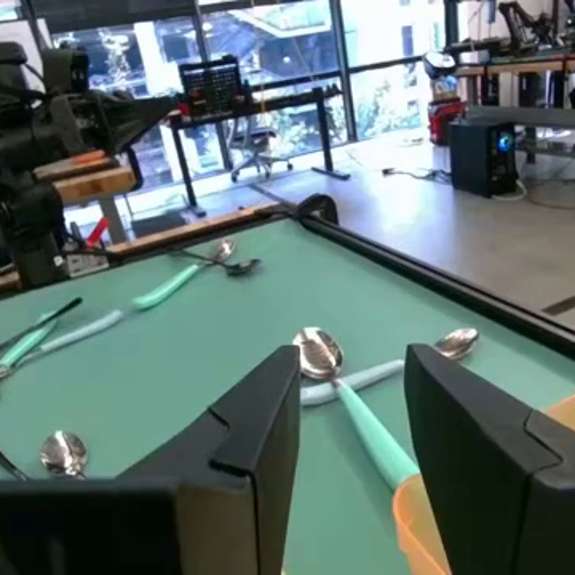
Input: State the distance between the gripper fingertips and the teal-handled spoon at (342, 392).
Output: Looks like 247 millimeters.
